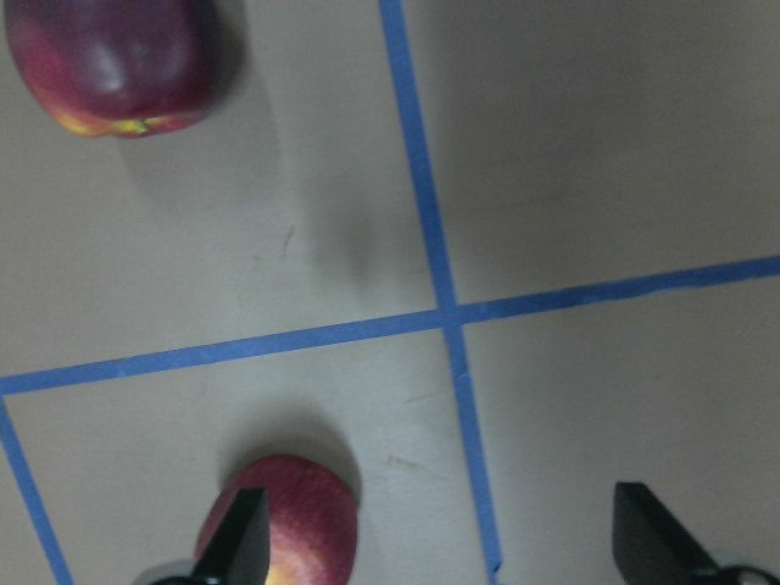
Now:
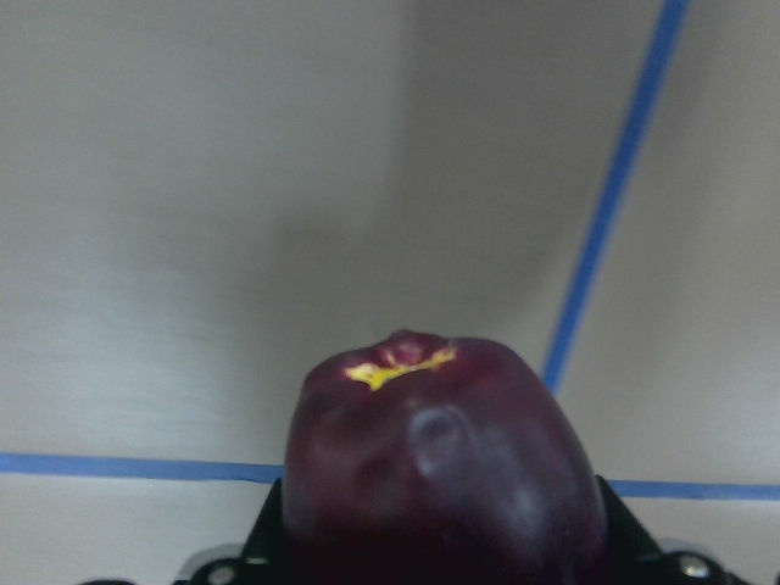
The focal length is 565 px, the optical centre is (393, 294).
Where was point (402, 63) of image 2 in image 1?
out of view
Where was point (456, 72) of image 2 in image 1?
out of view
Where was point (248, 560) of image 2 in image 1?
on the gripper
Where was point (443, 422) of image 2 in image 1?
out of view
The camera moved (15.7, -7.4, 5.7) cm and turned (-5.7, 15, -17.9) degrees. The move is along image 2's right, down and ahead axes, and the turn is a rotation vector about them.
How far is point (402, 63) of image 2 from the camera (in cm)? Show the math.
Match in image 1: out of view, so can't triangulate
Depth by eye ≈ 19.6 cm
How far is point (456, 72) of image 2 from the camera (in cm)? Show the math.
Match in image 1: out of view, so can't triangulate
Depth by eye ≈ 19.9 cm
